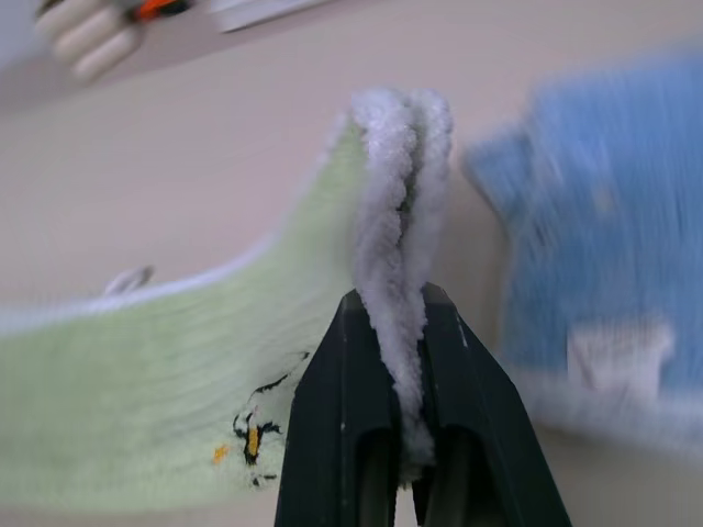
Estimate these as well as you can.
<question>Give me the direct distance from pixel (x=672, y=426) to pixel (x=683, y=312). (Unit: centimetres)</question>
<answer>around 4 centimetres</answer>
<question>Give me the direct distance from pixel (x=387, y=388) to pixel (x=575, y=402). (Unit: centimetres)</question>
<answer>around 12 centimetres</answer>
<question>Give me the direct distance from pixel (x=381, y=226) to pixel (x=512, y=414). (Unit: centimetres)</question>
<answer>around 4 centimetres</answer>
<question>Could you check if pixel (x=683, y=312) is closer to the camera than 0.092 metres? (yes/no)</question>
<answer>no</answer>
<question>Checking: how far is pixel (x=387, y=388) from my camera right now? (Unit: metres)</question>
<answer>around 0.06 metres</answer>
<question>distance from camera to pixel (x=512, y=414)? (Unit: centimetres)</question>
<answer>around 6 centimetres</answer>
